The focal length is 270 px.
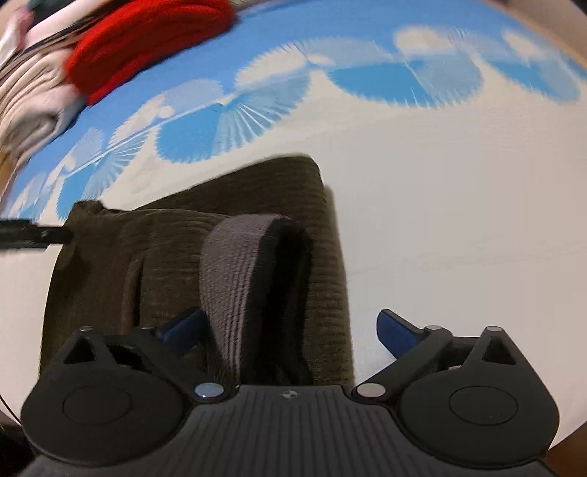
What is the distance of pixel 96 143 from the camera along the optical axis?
50.6 centimetres

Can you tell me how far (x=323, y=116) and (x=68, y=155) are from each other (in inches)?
27.74

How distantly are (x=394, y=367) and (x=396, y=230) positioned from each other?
0.179 metres

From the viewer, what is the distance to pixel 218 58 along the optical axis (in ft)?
1.745

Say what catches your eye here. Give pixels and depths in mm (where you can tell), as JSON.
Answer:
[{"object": "pants", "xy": [176, 257]}, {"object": "red garment", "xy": [146, 44], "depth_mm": 587}, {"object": "pale folded garment", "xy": [33, 98]}]

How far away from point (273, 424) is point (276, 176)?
0.197 metres

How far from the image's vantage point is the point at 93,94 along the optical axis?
0.666 m

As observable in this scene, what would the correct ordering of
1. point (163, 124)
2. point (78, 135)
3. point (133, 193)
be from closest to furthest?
point (133, 193), point (163, 124), point (78, 135)

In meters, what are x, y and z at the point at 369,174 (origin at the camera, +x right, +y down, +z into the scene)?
(0.080, -0.073, 0.264)

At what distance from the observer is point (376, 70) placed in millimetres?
354

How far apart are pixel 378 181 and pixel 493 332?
20.6 cm

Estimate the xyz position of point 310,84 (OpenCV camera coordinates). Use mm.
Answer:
(29, -248, 370)

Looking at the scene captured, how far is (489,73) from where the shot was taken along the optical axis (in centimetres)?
30.6

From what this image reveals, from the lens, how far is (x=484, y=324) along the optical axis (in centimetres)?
17.0

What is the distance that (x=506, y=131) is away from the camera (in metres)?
0.248

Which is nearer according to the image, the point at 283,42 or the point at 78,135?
the point at 283,42

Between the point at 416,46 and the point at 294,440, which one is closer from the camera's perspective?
the point at 294,440

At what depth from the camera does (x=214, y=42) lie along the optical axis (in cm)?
61.4
